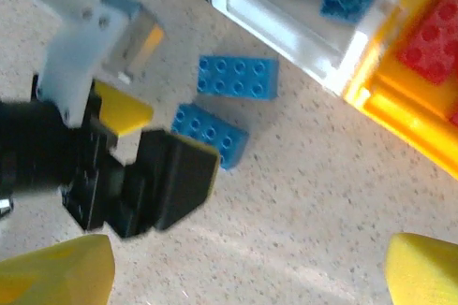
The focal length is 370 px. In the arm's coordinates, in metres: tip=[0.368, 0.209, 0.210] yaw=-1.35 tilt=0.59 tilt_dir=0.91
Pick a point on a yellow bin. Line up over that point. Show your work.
Yellow bin: pixel (429, 131)
Where the gripper would land: (351, 156)
Gap right in the picture ≈ 0.050 m
Gap up in the picture ≈ 0.023 m
Picture right, in the arm's axes = (cos(yaw), sin(yaw)) = (cos(-1.35), sin(-1.35)) = (0.219, -0.976)
Picture up, in the arm's axes = (-sin(yaw), cos(yaw)) = (0.976, 0.219)
Move = gap right × picture right + gap up × picture up = 0.050 × (0.219, -0.976) + 0.023 × (0.976, 0.219) = (0.033, -0.044) m
Target = tip + move = (0.368, 0.209) + (0.033, -0.044) = (0.401, 0.165) m
Length of the move = √(0.033² + (-0.044)²) = 0.055 m
Lined up to begin with (within 0.02 m)? 0.055 ≥ 0.02, so no
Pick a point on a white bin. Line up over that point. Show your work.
White bin: pixel (251, 10)
Where the gripper would land: (351, 156)
Gap right in the picture ≈ -0.061 m
Gap up in the picture ≈ 0.106 m
Picture right, in the arm's axes = (cos(yaw), sin(yaw)) = (cos(-1.35), sin(-1.35)) = (0.219, -0.976)
Picture up, in the arm's axes = (-sin(yaw), cos(yaw)) = (0.976, 0.219)
Move = gap right × picture right + gap up × picture up = -0.061 × (0.219, -0.976) + 0.106 × (0.976, 0.219) = (0.090, 0.083) m
Target = tip + move = (0.368, 0.209) + (0.090, 0.083) = (0.458, 0.292) m
Length of the move = √(0.090² + 0.083²) = 0.122 m
Lined up to begin with (within 0.02 m)? 0.122 ≥ 0.02, so no
